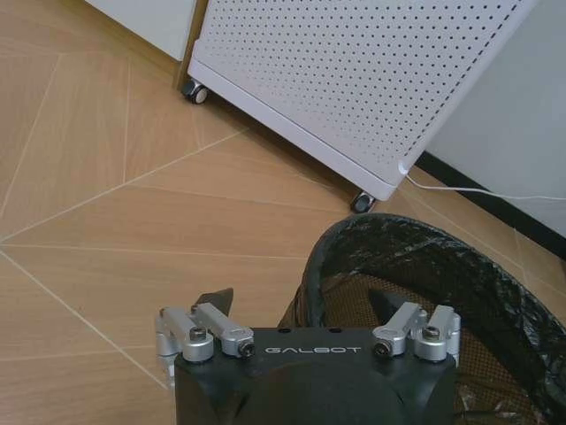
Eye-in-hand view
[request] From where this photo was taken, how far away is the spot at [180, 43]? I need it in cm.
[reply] 79.0
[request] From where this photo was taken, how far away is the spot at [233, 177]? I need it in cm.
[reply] 69.7
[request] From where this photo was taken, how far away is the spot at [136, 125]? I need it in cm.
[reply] 69.2
